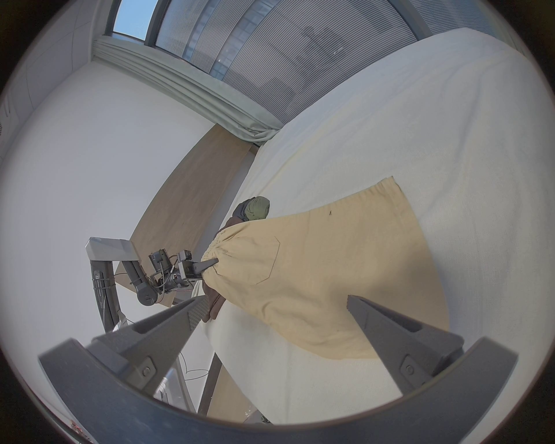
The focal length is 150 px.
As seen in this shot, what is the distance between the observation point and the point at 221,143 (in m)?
1.13

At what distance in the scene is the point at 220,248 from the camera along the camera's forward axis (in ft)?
1.27

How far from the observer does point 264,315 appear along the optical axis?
247 mm

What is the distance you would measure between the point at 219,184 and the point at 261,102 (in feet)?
2.59

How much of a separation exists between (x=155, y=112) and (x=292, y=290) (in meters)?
1.59

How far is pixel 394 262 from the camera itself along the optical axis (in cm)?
16.3

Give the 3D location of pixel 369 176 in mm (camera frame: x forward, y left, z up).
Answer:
(256, -180, 89)

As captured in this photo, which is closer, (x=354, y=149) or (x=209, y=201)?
(x=354, y=149)

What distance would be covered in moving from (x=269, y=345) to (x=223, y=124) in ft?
4.73

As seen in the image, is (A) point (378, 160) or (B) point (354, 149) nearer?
(A) point (378, 160)

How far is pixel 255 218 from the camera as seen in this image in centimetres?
54.8

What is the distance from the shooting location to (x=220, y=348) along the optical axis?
1.139 feet

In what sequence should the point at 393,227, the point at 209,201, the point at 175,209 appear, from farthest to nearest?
the point at 209,201 > the point at 175,209 > the point at 393,227

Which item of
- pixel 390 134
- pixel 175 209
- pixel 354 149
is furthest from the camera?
pixel 175 209

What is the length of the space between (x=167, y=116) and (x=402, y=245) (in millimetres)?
1611

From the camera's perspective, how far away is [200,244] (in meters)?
0.91

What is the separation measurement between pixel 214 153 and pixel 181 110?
56.5 cm

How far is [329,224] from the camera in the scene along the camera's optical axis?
27.8 cm

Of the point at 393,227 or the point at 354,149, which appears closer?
the point at 393,227

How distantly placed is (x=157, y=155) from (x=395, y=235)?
1.33m

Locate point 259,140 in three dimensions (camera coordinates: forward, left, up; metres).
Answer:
(1.194, 0.147, 0.705)

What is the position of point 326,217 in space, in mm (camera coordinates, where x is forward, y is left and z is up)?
(291, -99, 11)

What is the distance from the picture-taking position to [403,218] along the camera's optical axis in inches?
6.87
